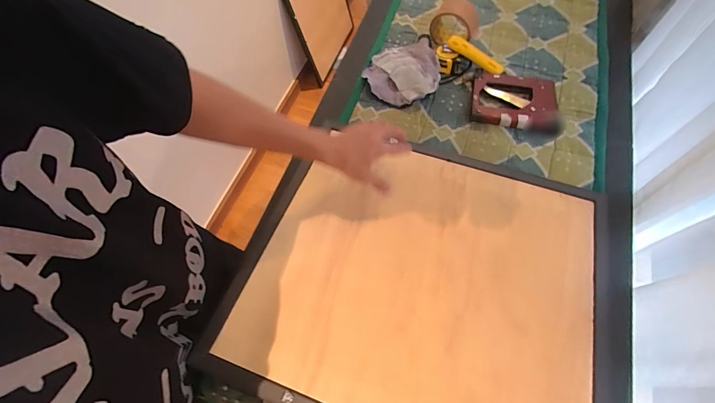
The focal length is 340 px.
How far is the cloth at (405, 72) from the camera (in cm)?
71.5
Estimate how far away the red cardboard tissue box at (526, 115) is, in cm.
67.0
